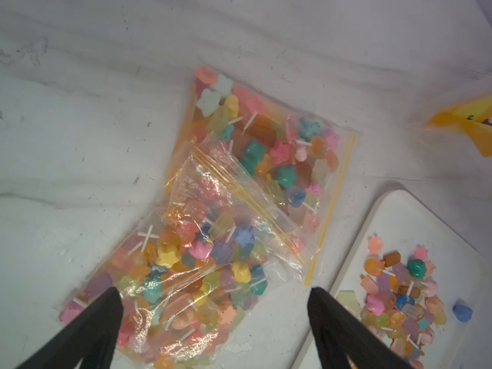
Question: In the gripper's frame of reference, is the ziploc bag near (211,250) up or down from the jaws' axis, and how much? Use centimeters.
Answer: 6 centimeters down

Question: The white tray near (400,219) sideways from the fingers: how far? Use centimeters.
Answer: 25 centimeters to the right

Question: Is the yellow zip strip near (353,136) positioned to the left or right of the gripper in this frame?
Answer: right

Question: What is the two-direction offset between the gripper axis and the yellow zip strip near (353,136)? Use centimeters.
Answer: 16 centimeters to the right and 2 centimeters up

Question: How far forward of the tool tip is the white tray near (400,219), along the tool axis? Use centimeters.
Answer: 17 centimeters

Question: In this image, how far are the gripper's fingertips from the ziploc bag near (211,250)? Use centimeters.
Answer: 11 centimeters

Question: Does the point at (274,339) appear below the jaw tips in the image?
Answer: yes

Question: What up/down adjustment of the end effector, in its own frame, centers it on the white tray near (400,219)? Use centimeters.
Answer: 8 centimeters down

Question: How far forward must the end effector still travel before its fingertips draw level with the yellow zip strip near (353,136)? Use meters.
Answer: 0.18 meters

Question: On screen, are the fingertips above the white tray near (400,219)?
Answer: no

